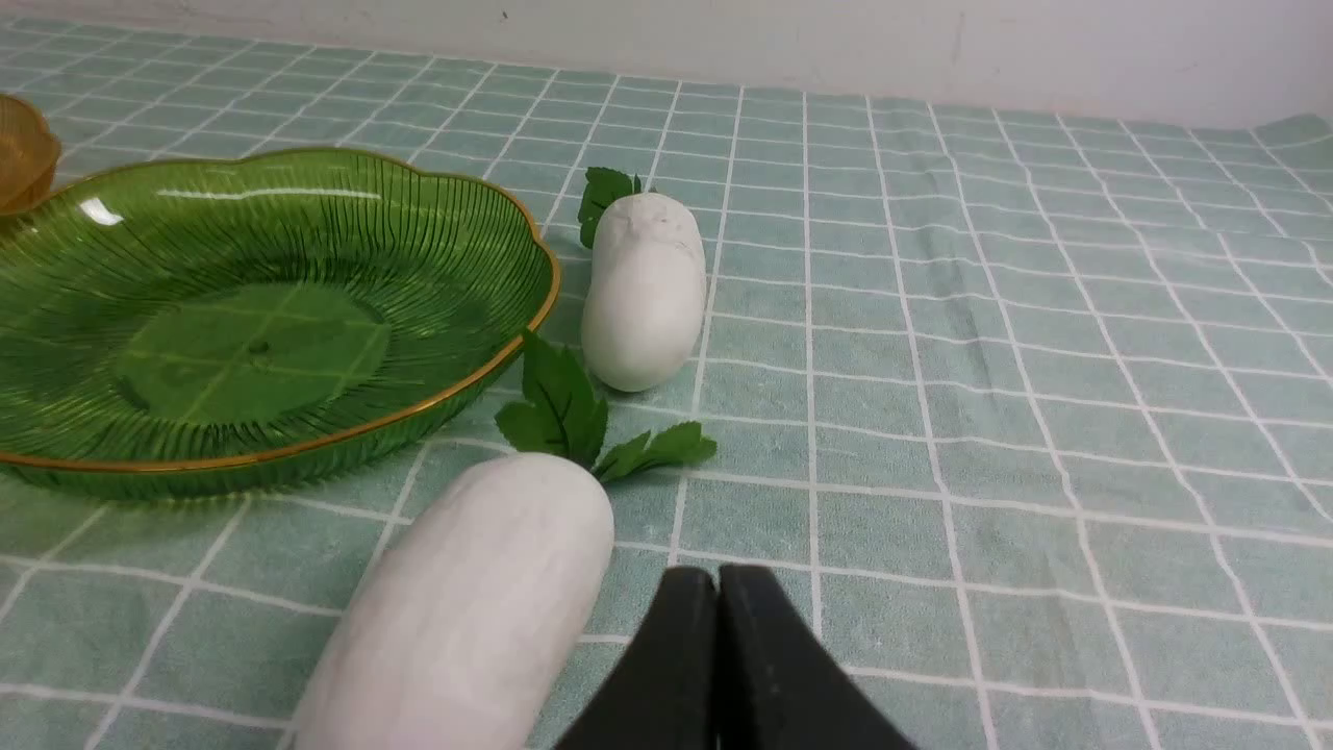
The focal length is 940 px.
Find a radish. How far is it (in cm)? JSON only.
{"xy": [455, 636], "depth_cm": 22.9}
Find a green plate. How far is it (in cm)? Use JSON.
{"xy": [271, 305], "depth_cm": 42.9}
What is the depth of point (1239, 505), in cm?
35.7
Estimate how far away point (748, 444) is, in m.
0.370
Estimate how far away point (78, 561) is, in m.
0.297
